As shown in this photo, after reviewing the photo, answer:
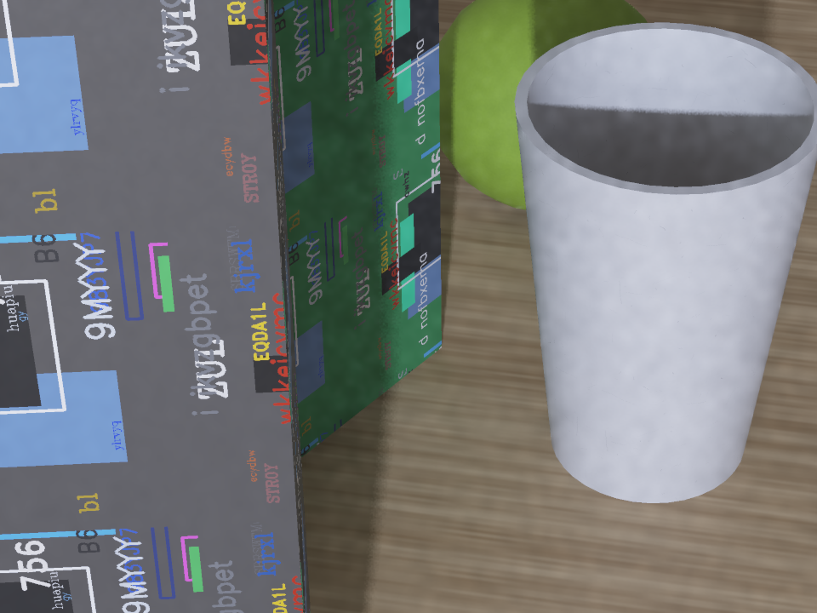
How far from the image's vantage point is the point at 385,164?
1.923 ft

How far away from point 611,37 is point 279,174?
214 mm

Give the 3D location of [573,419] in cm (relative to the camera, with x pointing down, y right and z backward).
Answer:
(2.9, 4.3, -58.8)

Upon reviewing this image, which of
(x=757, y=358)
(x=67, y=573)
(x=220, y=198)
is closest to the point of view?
(x=220, y=198)

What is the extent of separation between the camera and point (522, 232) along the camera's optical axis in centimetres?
69.0

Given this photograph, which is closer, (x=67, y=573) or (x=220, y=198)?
(x=220, y=198)

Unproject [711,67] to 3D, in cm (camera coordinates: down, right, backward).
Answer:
(-6.1, 7.8, -57.9)

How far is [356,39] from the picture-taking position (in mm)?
553

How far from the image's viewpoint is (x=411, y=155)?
0.594 metres

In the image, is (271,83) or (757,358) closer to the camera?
(271,83)

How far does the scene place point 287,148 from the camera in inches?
21.62

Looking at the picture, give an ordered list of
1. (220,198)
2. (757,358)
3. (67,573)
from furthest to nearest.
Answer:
(757,358)
(67,573)
(220,198)

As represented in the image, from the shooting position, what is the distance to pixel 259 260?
0.361 m

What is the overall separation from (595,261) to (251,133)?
0.209 metres

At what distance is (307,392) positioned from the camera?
1.969 ft

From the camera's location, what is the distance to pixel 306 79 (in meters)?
0.544

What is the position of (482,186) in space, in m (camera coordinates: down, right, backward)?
(-0.036, 0.022, -0.680)

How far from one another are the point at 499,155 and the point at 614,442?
0.116 m

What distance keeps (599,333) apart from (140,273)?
0.217 metres

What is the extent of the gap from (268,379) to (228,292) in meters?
0.020

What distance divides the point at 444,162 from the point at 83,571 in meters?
0.339

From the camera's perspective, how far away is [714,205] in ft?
1.716

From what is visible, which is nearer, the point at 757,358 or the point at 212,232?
the point at 212,232
